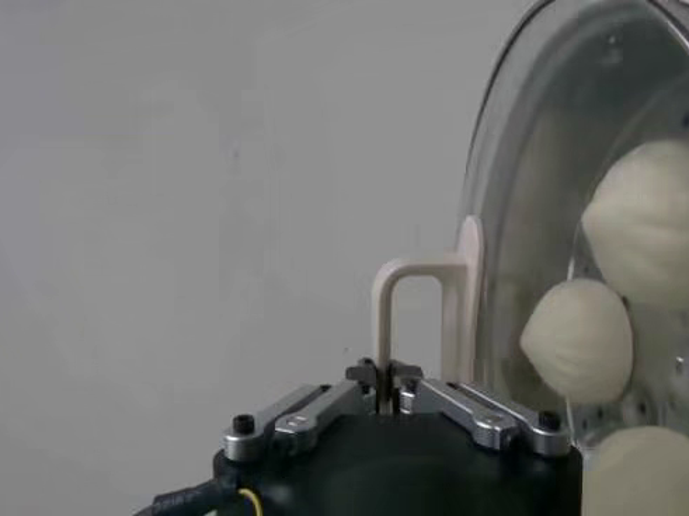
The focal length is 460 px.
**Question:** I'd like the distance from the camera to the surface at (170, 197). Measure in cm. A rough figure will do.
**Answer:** 55 cm

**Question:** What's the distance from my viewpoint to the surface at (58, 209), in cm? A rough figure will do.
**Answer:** 56 cm

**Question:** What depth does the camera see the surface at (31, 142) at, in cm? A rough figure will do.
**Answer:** 55 cm

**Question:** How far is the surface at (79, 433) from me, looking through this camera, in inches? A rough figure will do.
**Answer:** 23 in

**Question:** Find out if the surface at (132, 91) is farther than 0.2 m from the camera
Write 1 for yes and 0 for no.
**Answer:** 1

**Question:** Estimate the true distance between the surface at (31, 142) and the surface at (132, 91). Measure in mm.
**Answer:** 137 mm

